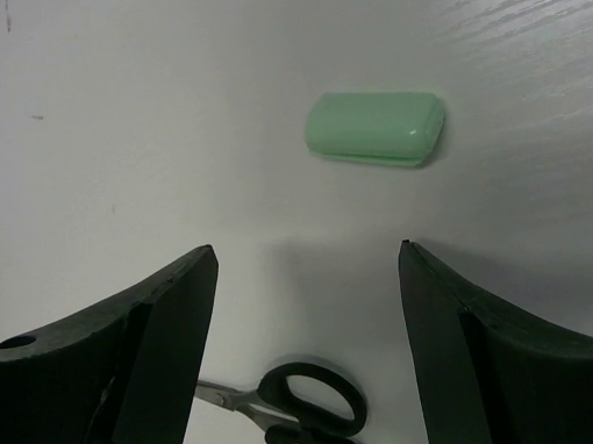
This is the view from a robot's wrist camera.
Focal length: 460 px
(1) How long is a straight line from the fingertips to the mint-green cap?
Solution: about 47 millimetres
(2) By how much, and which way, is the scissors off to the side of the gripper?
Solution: 9 millimetres to the left
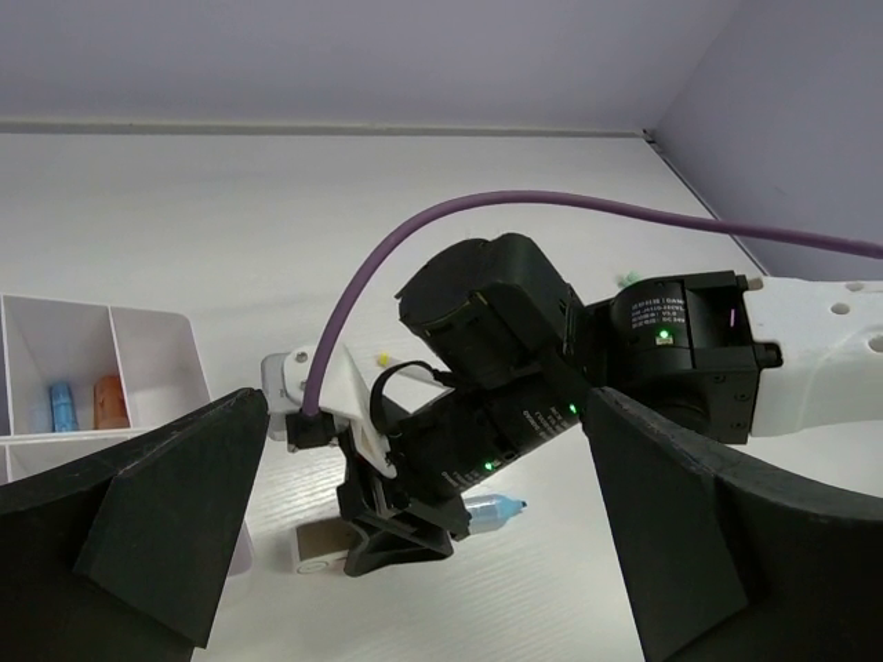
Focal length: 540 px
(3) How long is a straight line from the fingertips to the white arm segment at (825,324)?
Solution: about 187 millimetres
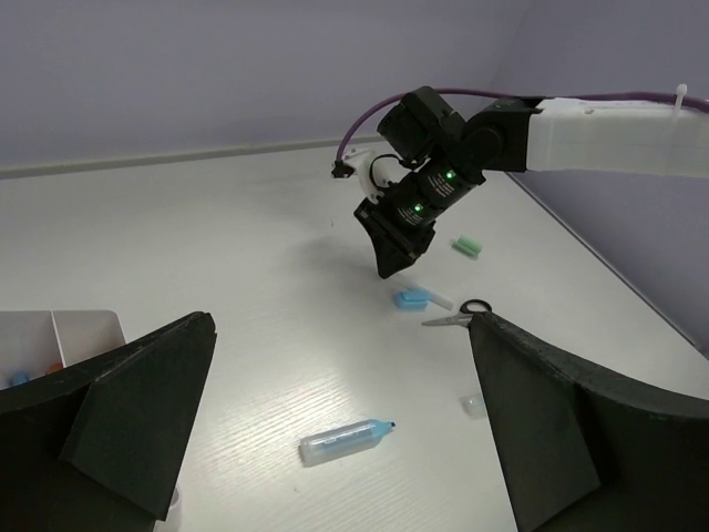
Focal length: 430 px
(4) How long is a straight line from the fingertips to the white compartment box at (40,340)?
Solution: about 344 millimetres
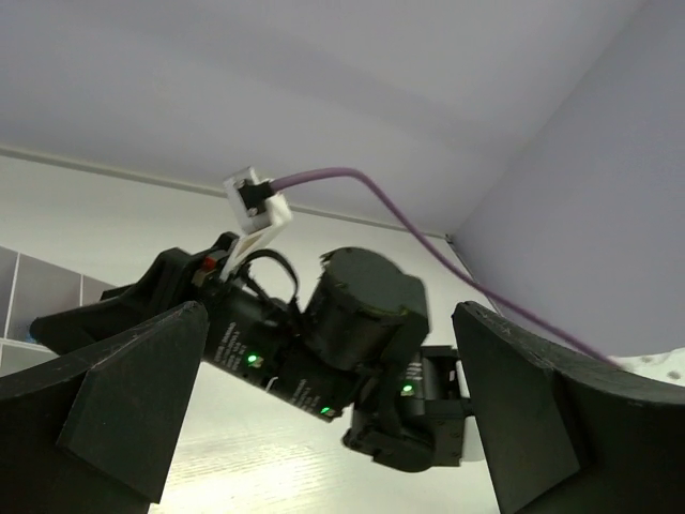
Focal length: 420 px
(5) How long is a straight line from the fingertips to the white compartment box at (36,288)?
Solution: about 373 millimetres
